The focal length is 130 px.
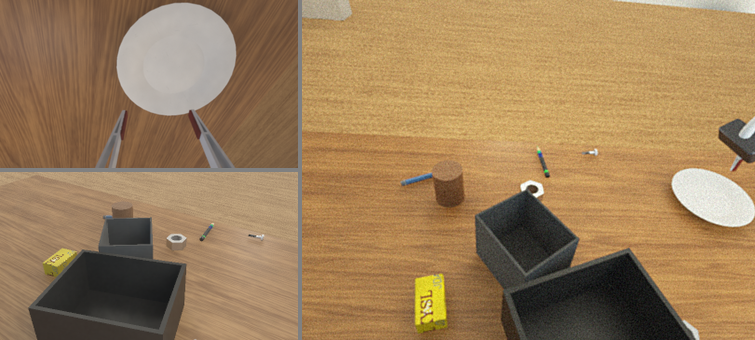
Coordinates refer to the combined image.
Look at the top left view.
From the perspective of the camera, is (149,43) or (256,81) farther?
(256,81)

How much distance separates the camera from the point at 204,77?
180 millimetres

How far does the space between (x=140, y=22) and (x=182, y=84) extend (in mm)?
103

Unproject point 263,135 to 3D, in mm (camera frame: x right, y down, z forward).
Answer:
(1095, 497, 1218)

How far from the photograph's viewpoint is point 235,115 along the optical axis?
0.224 meters

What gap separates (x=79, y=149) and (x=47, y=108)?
0.112 meters

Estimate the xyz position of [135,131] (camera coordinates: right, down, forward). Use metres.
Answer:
(-0.026, 0.089, 0.242)

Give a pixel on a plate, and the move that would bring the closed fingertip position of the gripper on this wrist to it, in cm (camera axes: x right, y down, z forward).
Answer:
(176,59), offset (2.7, -6.3, 3.8)

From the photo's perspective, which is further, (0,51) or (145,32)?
(0,51)

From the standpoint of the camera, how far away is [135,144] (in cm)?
26.1

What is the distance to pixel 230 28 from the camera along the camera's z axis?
0.156m

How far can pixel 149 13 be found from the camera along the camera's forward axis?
0.133 m

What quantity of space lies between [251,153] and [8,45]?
1901 millimetres

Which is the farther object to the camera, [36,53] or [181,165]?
[181,165]

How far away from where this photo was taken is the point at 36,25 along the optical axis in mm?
153

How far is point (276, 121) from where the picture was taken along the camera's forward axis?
112.7 cm

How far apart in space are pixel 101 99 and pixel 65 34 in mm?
102

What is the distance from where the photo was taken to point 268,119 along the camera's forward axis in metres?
1.115
